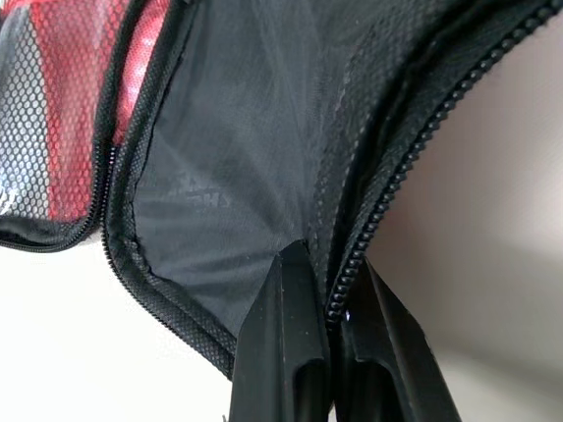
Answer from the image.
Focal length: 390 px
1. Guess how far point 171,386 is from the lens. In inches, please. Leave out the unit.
5.5
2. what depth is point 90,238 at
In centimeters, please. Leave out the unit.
15.8
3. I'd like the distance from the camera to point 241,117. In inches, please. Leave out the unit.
4.7
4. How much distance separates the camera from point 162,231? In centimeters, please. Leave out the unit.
13.3
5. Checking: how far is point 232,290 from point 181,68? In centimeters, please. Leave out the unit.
8.2
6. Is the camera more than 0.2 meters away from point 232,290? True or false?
false
